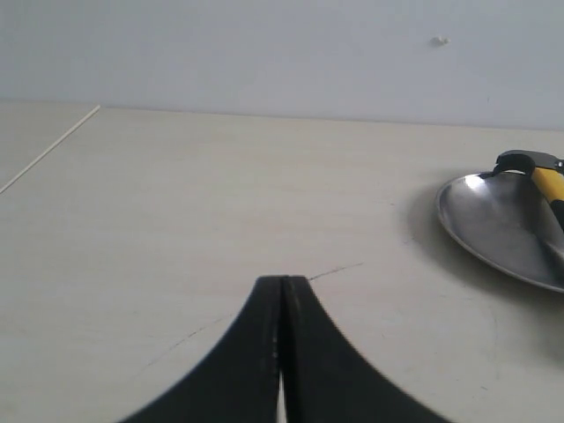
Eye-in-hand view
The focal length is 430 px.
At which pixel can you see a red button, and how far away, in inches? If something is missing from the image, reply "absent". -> absent
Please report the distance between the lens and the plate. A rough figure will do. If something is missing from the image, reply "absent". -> Approximately 18 inches
